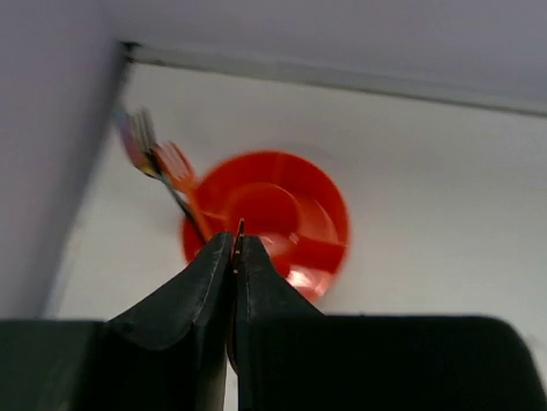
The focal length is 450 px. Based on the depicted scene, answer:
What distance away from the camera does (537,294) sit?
470 millimetres

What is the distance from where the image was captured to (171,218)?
495 mm

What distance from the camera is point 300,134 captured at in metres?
0.529

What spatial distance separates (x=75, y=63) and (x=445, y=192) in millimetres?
448

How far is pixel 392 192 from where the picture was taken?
0.506 metres

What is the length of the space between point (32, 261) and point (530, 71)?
0.593 meters

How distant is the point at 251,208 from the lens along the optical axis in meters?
0.440

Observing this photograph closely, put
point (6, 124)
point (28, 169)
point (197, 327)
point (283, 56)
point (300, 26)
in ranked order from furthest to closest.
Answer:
point (283, 56)
point (300, 26)
point (28, 169)
point (6, 124)
point (197, 327)

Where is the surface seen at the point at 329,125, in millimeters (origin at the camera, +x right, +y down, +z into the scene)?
(65, -94, 534)

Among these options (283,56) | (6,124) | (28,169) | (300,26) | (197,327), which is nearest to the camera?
(197,327)

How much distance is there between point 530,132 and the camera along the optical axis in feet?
1.745

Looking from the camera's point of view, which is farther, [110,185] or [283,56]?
[283,56]

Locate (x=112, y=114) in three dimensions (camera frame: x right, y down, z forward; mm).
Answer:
(-196, -111, 540)

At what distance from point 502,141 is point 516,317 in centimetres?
19.8

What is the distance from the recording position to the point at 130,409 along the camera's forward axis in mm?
43

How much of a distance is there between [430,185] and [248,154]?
216mm

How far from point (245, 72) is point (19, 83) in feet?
0.850

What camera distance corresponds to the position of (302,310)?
84 mm

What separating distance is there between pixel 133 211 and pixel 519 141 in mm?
448

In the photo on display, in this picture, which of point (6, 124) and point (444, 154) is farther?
point (444, 154)

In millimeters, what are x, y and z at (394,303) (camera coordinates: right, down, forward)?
(123, 99, 466)

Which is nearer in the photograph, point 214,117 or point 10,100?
point 10,100

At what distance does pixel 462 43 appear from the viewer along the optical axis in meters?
0.492
